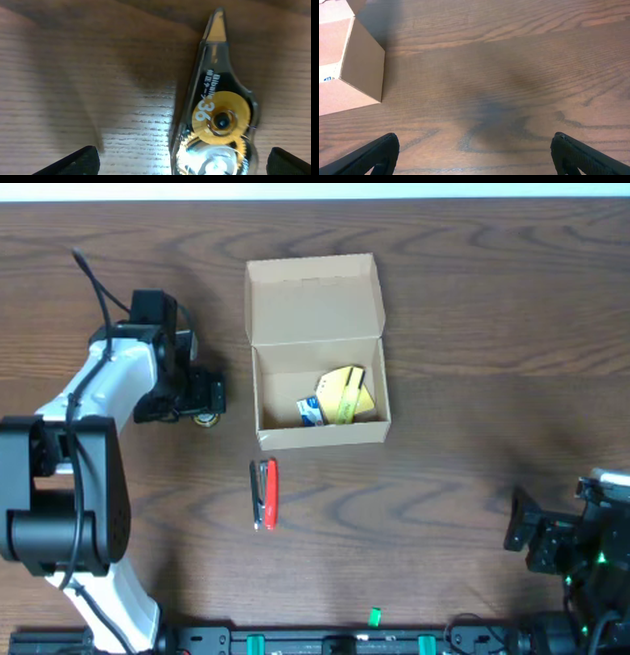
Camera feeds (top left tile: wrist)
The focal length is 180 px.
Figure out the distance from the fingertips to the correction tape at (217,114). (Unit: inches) Close to 1.2 in.
